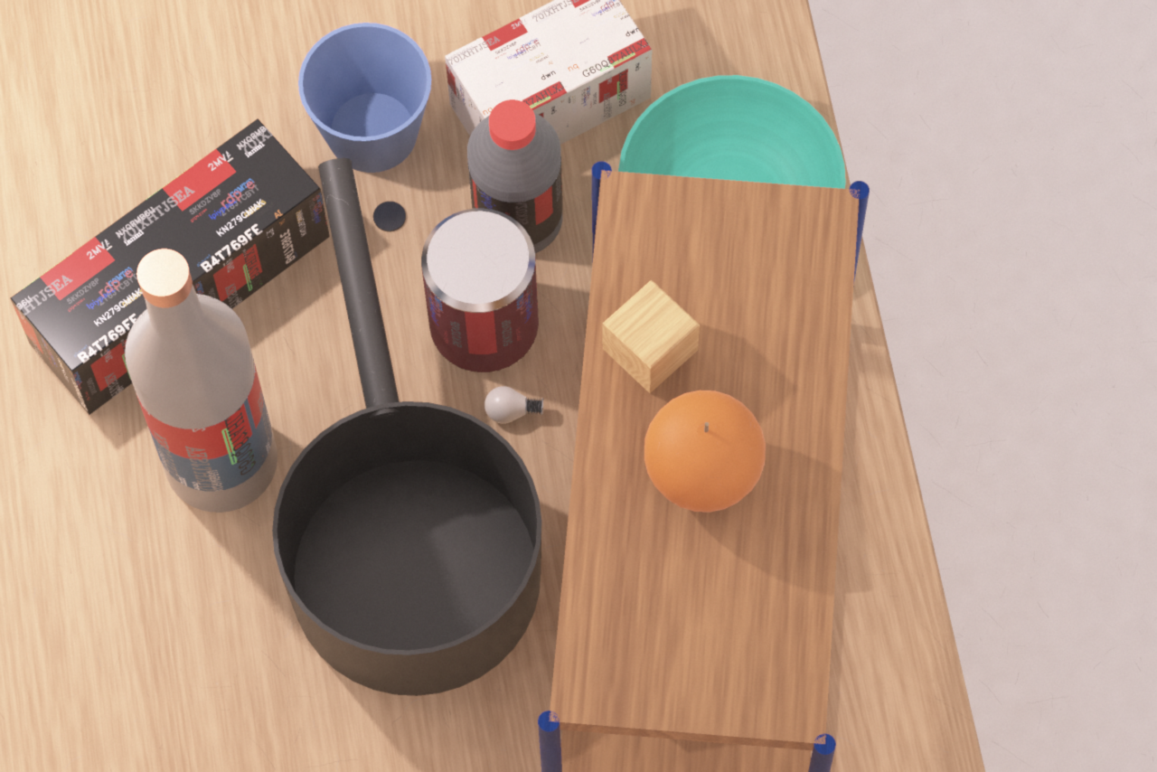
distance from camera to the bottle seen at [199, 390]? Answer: The depth is 1.97 m.
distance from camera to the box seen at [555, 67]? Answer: The depth is 2.19 m.
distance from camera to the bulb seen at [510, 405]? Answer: The depth is 2.15 m.
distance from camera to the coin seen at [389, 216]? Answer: The depth is 2.23 m.
